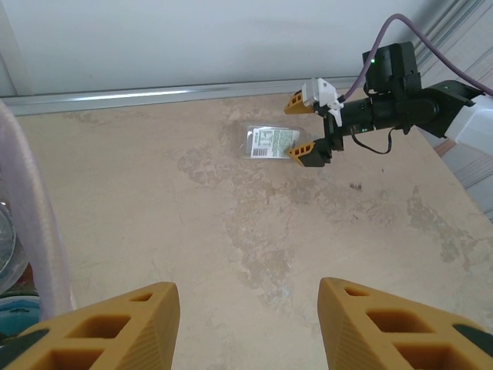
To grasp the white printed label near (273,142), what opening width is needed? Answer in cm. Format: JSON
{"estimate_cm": 5.3}
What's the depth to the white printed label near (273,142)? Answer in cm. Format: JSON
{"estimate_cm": 55.9}
